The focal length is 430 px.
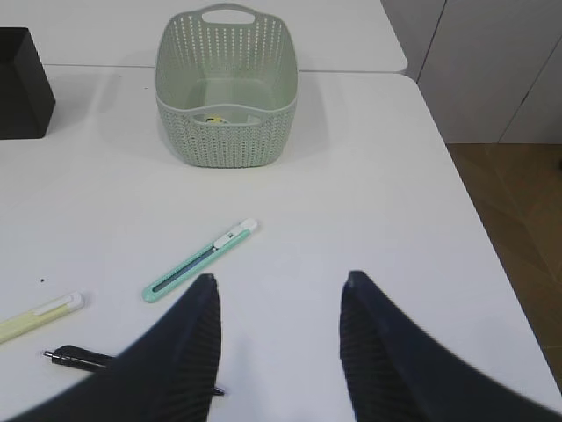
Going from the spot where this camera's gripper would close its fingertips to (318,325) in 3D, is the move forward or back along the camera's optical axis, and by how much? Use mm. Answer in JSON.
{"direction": "forward", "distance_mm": 258}

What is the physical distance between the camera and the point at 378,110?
591 mm

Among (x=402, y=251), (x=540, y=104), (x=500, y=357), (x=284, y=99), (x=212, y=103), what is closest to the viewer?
(x=500, y=357)

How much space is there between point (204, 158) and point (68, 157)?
15.8 cm

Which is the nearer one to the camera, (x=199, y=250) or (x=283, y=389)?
(x=283, y=389)

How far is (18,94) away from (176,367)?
0.489 m

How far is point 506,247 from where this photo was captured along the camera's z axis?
4.372ft

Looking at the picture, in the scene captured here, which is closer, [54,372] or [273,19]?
[54,372]

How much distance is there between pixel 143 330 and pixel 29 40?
34.9 centimetres

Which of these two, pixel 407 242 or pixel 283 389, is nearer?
pixel 283 389

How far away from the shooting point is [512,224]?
4.577 ft

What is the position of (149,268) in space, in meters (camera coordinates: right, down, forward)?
(-0.125, 0.069, 0.406)

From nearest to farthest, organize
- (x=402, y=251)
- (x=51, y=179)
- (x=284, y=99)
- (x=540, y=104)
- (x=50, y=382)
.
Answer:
(x=50, y=382) < (x=402, y=251) < (x=51, y=179) < (x=284, y=99) < (x=540, y=104)

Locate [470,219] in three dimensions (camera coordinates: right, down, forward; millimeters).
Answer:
(203, 27, 468)

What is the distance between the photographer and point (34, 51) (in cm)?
49.8

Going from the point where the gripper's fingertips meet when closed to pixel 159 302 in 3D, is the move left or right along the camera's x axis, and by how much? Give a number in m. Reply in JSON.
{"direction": "left", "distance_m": 0.108}

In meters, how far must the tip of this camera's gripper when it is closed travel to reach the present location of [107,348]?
0.291

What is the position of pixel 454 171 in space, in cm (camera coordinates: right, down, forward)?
(20.5, -2.7, 51.7)

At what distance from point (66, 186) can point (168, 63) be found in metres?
0.186

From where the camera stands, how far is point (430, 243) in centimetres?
44.5

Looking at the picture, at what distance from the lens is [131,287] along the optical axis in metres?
0.392

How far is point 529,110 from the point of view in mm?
1534

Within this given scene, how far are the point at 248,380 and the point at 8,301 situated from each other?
0.220 m

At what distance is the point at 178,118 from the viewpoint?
426mm

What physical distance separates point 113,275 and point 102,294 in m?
0.019

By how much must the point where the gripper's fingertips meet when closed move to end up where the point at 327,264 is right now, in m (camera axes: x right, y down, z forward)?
(0.046, 0.043, 0.300)

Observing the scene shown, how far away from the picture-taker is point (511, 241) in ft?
4.426
